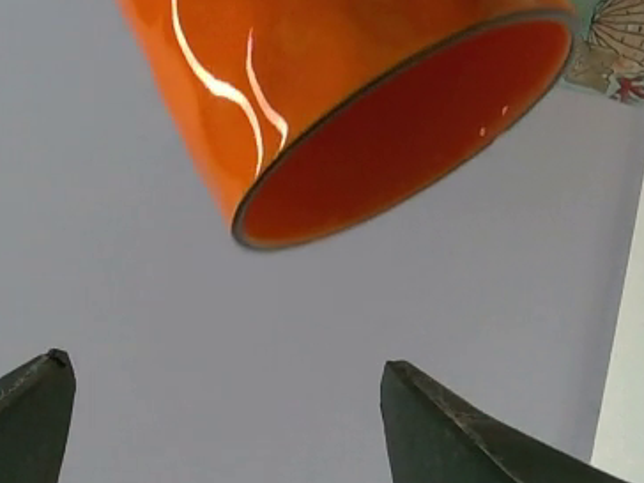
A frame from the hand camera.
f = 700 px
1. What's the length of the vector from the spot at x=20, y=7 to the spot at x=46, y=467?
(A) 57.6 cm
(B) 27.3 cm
A
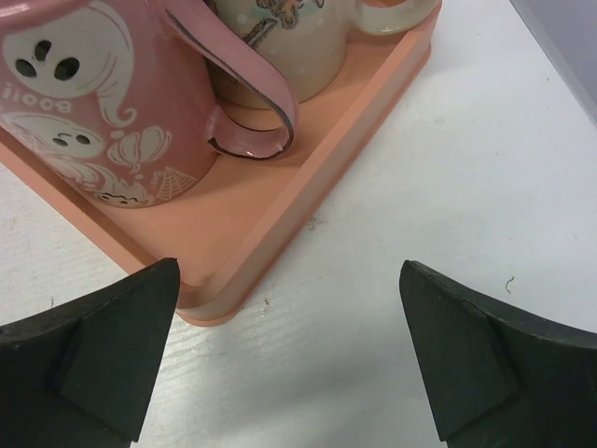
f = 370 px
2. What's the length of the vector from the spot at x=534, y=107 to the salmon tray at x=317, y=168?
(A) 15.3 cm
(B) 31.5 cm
A
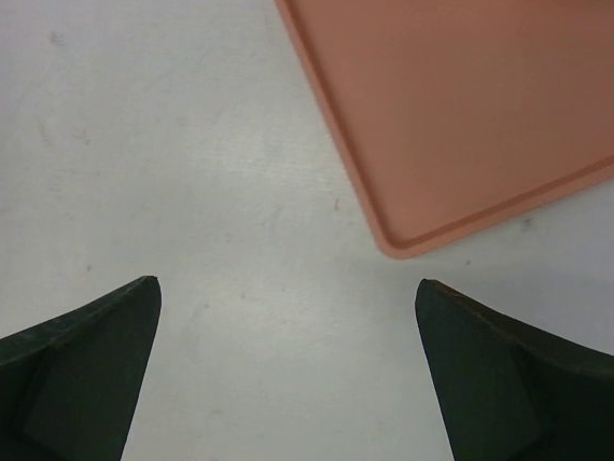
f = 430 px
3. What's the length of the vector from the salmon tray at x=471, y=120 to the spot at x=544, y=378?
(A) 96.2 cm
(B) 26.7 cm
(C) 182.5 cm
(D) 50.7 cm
B
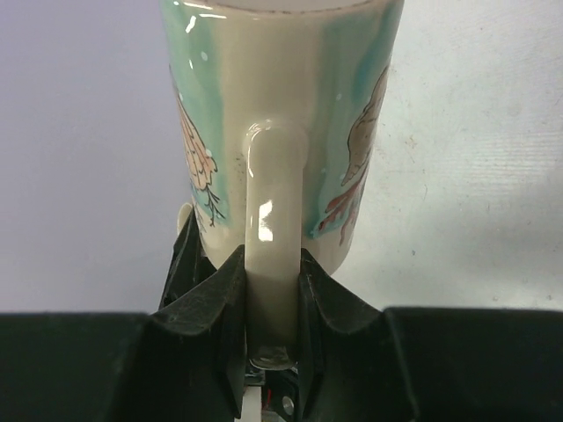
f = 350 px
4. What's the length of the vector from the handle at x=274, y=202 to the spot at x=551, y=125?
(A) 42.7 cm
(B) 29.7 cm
B
